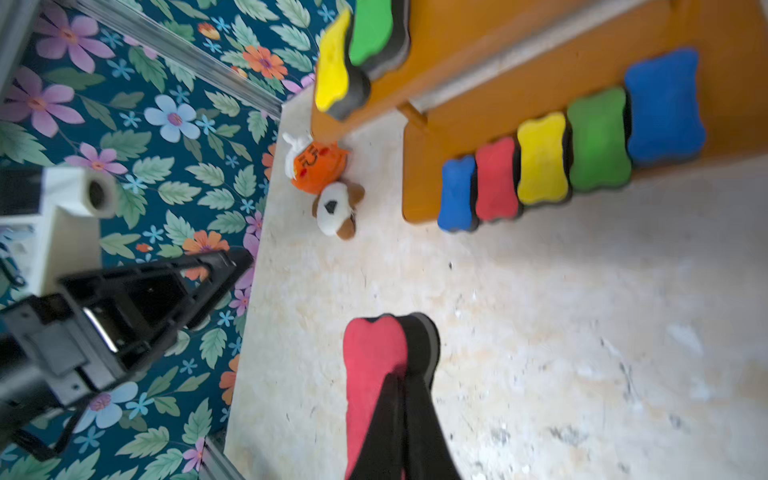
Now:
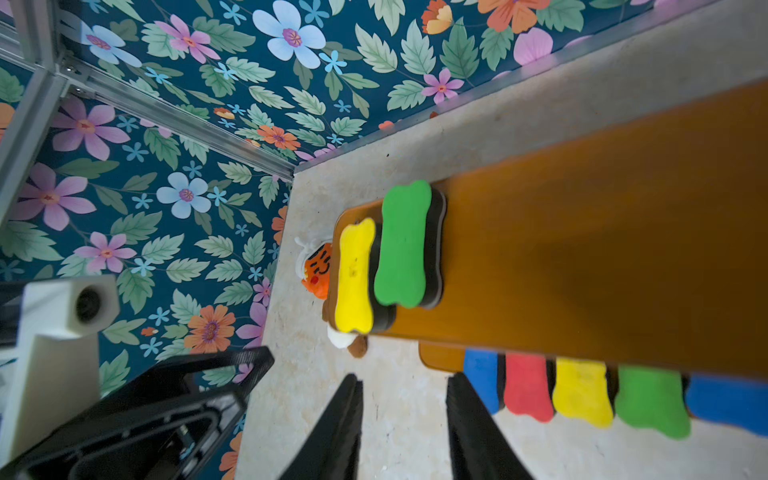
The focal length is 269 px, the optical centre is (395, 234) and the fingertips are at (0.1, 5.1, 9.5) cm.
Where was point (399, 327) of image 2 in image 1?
[374, 98]
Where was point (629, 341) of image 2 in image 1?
out of view
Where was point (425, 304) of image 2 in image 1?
[393, 53]
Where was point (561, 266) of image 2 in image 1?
out of view
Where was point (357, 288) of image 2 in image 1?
[334, 68]
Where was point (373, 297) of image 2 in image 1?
[348, 61]
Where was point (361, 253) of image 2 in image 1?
[338, 40]
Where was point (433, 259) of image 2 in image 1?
[401, 10]
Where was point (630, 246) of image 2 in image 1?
out of view
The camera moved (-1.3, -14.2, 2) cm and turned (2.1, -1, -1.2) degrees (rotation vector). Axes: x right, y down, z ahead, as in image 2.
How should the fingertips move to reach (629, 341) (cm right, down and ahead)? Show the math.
In image 1: out of view, so can't triangulate
Estimated depth ≈ 10.4 cm
Right of the camera ≈ 9.1 cm
Down from the camera ≈ 3.9 cm
Offset = (right, down, depth) − fingertips = (9.1, 3.9, 10.4) − (0.1, 5.1, 9.5) = (9.0, -1.2, 0.9) cm
Would closing now pinch that exact spot? no
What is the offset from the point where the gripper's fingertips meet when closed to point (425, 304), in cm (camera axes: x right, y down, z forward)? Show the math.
In image 1: (393, 53)
Lens distortion: small
Without the rotation = (393, 53) rotated by (-2.1, 1, 1.2) degrees = (401, 67)
Shift in y = 67 − 304 = -237 px
Pixels from centre = 67 − 234 = -167 px
Depth = (focal length × move down − pixels from centre × move ahead) / shift = (269 × (-14.2) − (-167) × 2) / (-237) = (-3819.8 − (-334)) / (-237) = -3485.8 / (-237) = 14.7 cm
Right of the camera ≈ 1.6 cm
Down from the camera ≈ 3.6 cm
Offset = (right, down, depth) − fingertips = (1.6, 3.6, 14.7) − (0.1, 5.1, 9.5) = (1.5, -1.5, 5.2) cm
Would closing now pinch that exact spot? no
